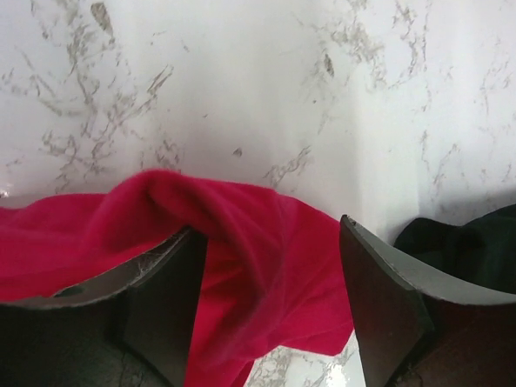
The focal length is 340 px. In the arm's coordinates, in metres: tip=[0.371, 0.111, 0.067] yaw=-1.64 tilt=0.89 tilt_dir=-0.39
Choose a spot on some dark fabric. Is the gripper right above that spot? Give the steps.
Dark fabric: at (503, 251)
Going straight down, the gripper lands at: (250, 216)
Offset right in the image ≈ 0.173 m
Offset up in the image ≈ -0.033 m
Image right, in the arm's axes = (cos(yaw), sin(yaw)) = (cos(-1.64), sin(-1.64)) = (-0.069, -0.998)
Image up, in the arm's axes = (-sin(yaw), cos(yaw)) = (0.998, -0.069)
Move = offset right × image right + offset up × image up = 0.173 × (-0.069, -0.998) + (-0.033) × (0.998, -0.069) = (-0.045, -0.170) m
New position = tip + move = (0.371, 0.111) + (-0.045, -0.170) = (0.326, -0.059) m
Distance to move = √((-0.045)² + (-0.170)²) = 0.176 m
Lined up (within 0.02 m)? 0.176 ≥ 0.02, so no
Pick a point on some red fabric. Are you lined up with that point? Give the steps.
Red fabric: at (273, 290)
Going straight down, the gripper lands at: (250, 216)
Offset right in the image ≈ 0.012 m
Offset up in the image ≈ -0.040 m
Image right, in the arm's axes = (cos(yaw), sin(yaw)) = (cos(-1.64), sin(-1.64)) = (-0.069, -0.998)
Image up, in the arm's axes = (-sin(yaw), cos(yaw)) = (0.998, -0.069)
Move = offset right × image right + offset up × image up = 0.012 × (-0.069, -0.998) + (-0.040) × (0.998, -0.069) = (-0.041, -0.009) m
New position = tip + move = (0.371, 0.111) + (-0.041, -0.009) = (0.330, 0.102) m
Distance to move = √((-0.041)² + (-0.009)²) = 0.042 m
Lined up (within 0.02 m)? 0.042 ≥ 0.02, so no
